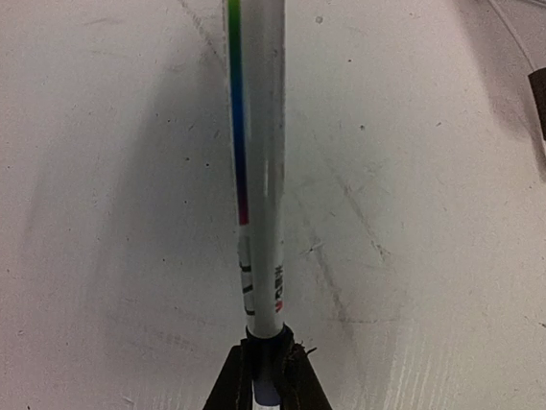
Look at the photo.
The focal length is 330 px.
Question: Relative to the camera, is the surface at [534, 49] nearer than the surface at [383, 192]?
Answer: no

Question: What's the depth to the surface at [358, 50]?
Answer: 6.1 inches

Question: Depth reading at the surface at [139, 260]?
Answer: 5.1 inches

Question: What's the depth to the surface at [83, 288]?
Answer: 4.9 inches

Question: how far away is the surface at [83, 288] from the surface at [534, 49]
Answer: 12.9 inches

